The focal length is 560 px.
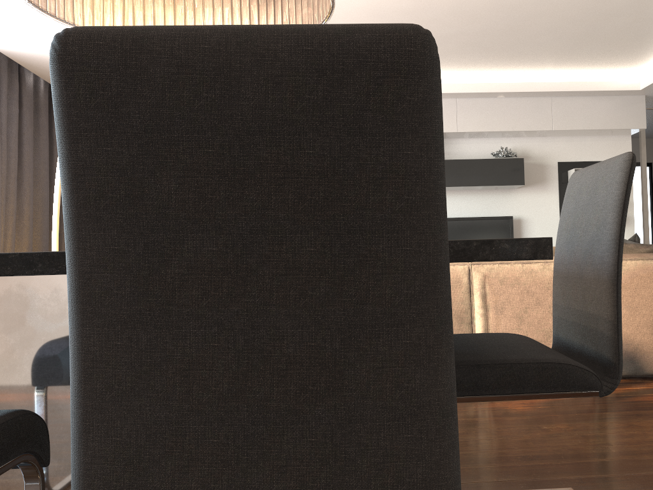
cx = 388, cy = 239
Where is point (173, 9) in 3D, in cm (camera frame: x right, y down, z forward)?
(-59, -63, 154)

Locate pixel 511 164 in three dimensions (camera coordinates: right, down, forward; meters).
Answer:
(1.45, -0.88, 6.60)

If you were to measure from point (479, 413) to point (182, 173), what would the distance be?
223 cm

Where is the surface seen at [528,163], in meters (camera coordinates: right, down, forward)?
(1.75, -0.94, 7.00)

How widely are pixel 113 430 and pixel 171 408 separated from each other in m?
0.06

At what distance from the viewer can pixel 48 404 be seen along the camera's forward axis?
1.39 metres

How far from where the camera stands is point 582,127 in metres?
6.65

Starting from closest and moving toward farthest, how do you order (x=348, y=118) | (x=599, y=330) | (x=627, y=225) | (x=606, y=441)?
(x=348, y=118), (x=599, y=330), (x=606, y=441), (x=627, y=225)

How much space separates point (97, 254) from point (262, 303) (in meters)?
0.17

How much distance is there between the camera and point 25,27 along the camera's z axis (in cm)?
423

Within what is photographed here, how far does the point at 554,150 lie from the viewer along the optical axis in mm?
7023

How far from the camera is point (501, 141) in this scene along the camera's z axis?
6.99 m

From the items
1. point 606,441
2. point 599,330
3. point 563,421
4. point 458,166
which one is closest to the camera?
point 599,330

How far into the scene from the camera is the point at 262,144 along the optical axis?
0.54m

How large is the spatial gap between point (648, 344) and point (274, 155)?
116 inches

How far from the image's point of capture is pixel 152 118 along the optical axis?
528 mm

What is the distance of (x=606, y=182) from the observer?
1.38 m

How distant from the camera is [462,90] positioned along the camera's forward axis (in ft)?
20.9

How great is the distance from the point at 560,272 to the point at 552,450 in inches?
31.9

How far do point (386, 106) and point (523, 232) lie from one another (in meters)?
6.66

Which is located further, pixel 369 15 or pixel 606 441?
pixel 369 15

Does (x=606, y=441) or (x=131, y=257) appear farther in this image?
(x=606, y=441)

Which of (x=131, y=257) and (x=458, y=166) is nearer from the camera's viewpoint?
(x=131, y=257)
